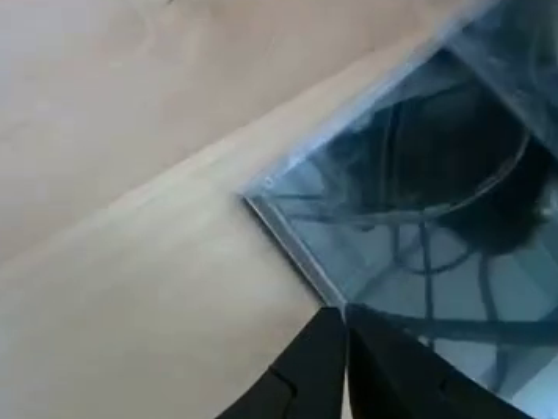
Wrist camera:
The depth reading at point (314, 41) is 13.4 centimeters.
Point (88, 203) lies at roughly 10.5 centimeters from the camera.
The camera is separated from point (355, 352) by 8.6 centimeters.
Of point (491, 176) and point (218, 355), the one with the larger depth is point (491, 176).
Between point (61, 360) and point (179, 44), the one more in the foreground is point (61, 360).
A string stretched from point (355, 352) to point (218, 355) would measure 3.7 centimeters.
